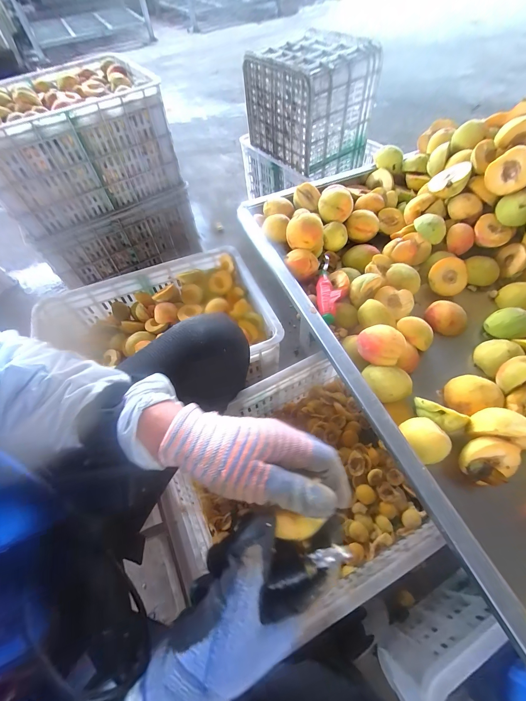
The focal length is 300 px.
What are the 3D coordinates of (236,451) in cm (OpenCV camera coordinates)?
(-2.0, 7.4, 21.7)

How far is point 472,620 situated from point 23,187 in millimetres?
1360

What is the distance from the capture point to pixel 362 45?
0.925 m

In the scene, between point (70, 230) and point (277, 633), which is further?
point (70, 230)

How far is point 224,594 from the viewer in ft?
0.623

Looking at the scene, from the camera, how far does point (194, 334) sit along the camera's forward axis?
0.391 meters

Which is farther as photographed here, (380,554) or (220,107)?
(220,107)

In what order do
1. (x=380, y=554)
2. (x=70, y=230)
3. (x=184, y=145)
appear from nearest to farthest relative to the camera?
(x=380, y=554) → (x=70, y=230) → (x=184, y=145)

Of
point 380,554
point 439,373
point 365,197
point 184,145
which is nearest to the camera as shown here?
point 439,373

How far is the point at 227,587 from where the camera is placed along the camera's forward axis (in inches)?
7.54

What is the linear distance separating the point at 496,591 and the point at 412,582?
469 millimetres

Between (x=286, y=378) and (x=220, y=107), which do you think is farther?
(x=220, y=107)

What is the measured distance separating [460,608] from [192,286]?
33.82 inches

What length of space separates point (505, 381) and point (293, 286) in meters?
0.305

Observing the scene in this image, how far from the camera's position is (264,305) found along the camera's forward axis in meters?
0.694

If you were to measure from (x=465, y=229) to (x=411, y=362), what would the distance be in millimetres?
275

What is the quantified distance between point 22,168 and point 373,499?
1.150 meters

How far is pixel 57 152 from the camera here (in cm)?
78.6

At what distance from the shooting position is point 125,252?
1.046m

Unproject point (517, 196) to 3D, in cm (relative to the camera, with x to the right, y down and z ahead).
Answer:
(41.2, -25.0, 48.0)

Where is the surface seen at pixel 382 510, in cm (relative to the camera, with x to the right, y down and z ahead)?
(21.7, 29.0, 53.7)

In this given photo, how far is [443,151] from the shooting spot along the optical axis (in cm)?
55.7

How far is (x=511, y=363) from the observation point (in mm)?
375
